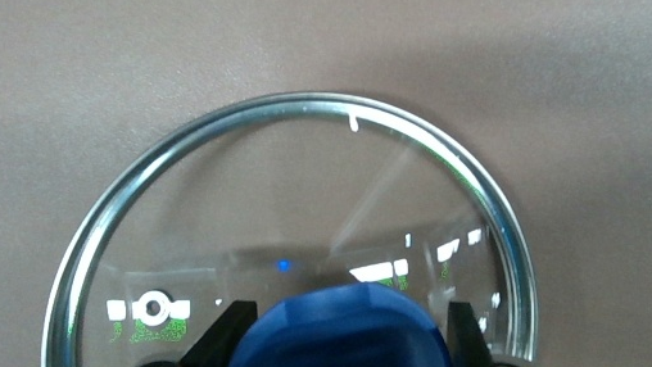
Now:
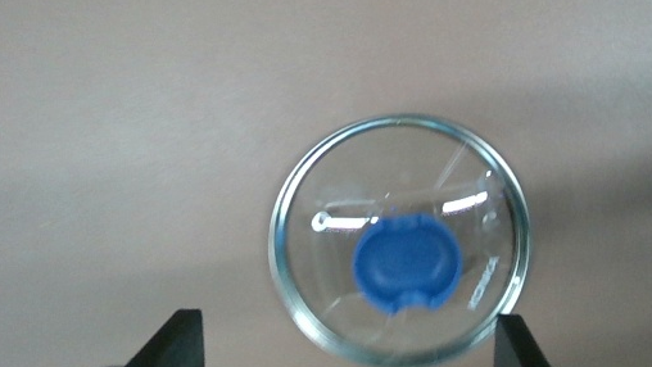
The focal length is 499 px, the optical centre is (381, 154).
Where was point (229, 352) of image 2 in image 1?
out of view
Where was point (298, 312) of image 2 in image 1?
out of view
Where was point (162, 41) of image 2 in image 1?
out of view
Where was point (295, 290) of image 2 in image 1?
out of view
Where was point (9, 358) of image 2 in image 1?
out of view
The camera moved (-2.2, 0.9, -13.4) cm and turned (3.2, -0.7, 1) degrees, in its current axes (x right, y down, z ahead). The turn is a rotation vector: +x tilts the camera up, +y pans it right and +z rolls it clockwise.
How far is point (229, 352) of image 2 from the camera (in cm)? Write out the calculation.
Match in image 1: out of view, so can't triangulate
Depth ≈ 33.8 cm
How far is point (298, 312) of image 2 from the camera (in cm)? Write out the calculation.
Match in image 1: out of view, so can't triangulate
Depth ≈ 33.6 cm
